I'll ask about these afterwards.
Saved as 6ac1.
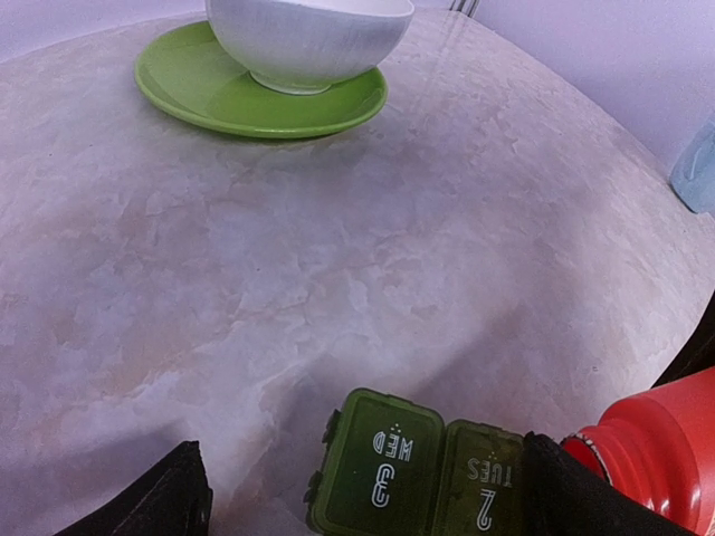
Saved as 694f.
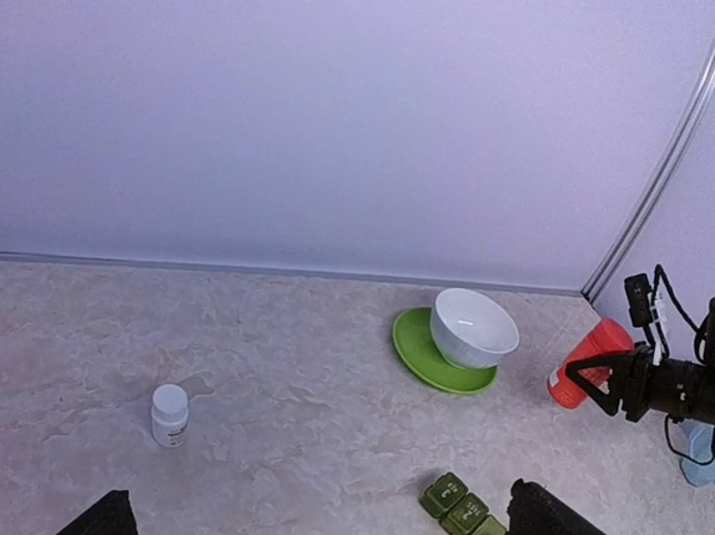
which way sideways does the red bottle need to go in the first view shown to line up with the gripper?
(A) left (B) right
(A)
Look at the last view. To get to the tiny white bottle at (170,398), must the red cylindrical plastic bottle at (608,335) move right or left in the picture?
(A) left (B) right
(A)
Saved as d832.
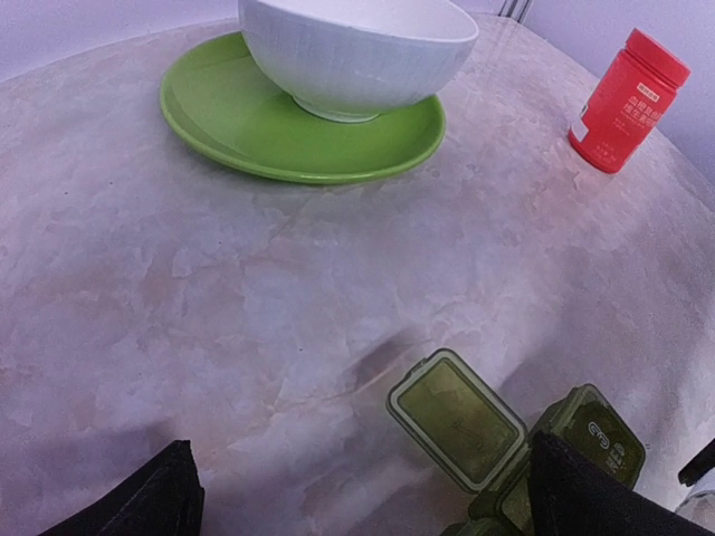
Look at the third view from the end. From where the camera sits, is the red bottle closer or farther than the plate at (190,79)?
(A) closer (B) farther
(A)
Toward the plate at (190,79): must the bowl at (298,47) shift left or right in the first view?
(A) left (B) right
(A)
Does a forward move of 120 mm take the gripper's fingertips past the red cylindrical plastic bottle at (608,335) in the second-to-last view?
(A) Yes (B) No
(B)
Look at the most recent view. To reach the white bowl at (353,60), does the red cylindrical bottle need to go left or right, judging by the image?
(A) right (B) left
(B)
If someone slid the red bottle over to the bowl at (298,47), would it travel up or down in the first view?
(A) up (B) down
(A)
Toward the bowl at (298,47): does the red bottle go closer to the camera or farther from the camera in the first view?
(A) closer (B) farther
(B)
